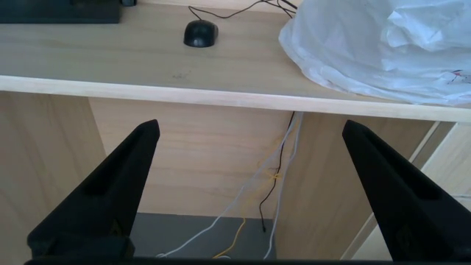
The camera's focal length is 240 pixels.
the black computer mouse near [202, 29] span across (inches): 2
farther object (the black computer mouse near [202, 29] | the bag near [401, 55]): black computer mouse
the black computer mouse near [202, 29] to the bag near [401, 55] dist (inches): 11
